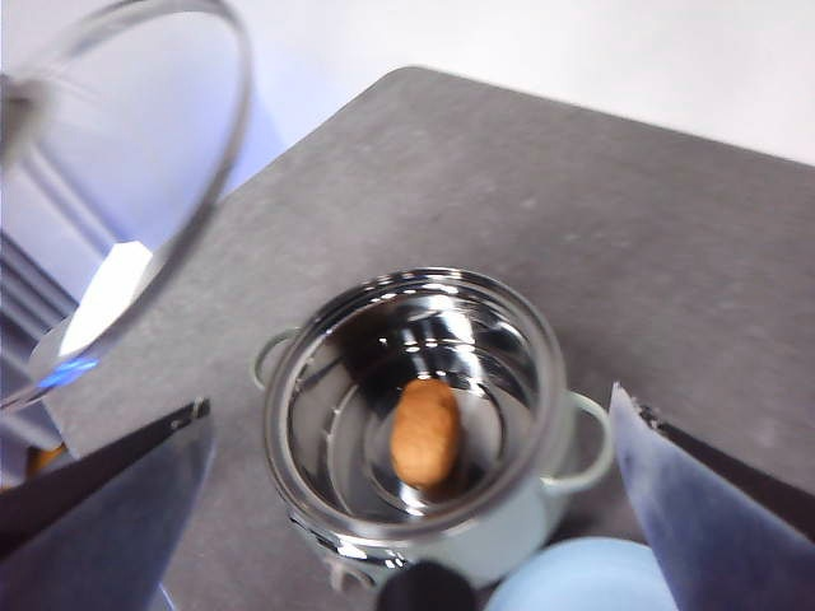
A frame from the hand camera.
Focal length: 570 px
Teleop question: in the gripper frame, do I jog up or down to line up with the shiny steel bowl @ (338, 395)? Down
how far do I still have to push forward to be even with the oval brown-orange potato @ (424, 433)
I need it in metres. Approx. 0.262 m
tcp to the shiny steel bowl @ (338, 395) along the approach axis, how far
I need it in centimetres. Approx. 35.3 cm
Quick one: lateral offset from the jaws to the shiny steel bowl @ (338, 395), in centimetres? 7.3 cm left
